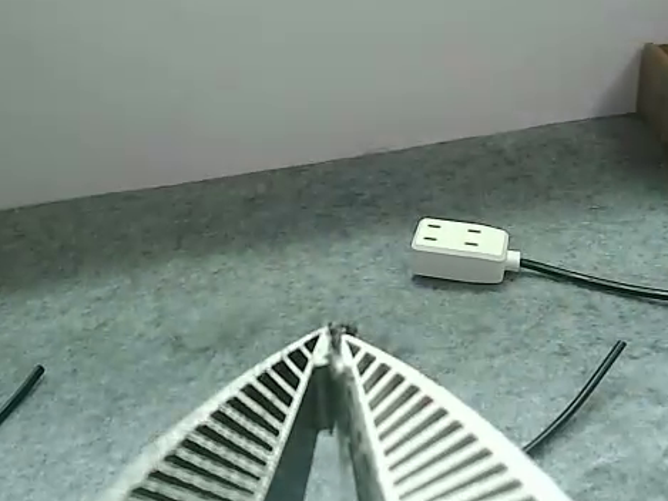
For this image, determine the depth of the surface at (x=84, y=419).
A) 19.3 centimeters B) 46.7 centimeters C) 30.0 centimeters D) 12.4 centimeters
C

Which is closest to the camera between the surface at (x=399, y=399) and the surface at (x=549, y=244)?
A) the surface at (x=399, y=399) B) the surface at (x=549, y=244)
A

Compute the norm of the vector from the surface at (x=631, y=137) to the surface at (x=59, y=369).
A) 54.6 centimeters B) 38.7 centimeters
B

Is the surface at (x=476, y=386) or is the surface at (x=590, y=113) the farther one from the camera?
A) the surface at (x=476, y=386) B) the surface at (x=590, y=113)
B

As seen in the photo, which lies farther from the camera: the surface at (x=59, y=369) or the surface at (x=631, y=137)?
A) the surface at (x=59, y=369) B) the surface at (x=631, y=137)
B

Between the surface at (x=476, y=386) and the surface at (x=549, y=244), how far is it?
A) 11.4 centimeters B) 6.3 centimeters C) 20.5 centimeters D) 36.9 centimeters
A

